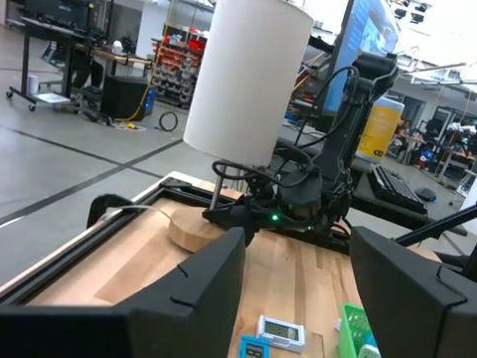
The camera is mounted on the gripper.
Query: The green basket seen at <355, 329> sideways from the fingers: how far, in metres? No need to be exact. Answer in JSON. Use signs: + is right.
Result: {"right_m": 0.10}
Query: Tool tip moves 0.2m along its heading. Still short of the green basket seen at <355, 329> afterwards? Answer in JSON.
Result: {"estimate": true}
